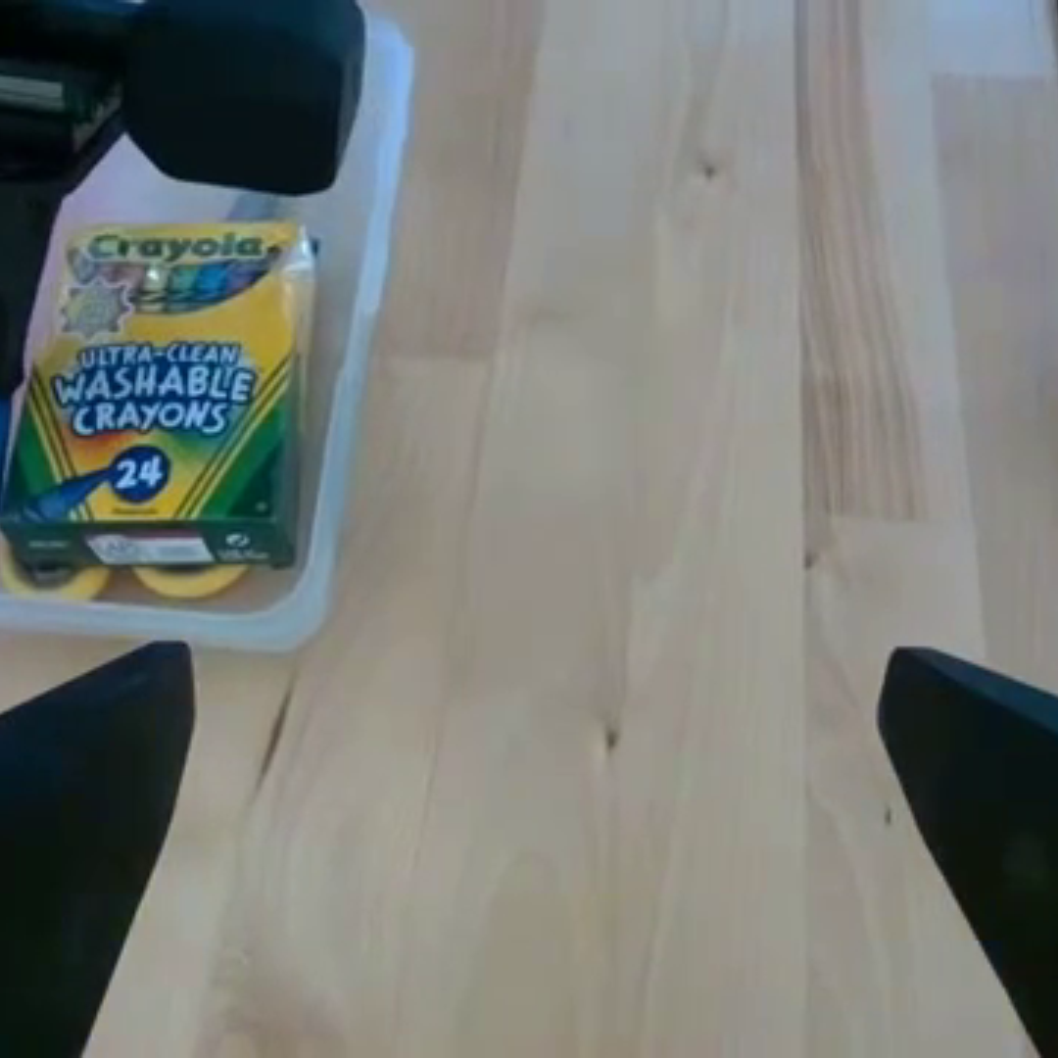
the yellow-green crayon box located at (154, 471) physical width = 7 centimeters
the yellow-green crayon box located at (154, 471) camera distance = 24 centimeters
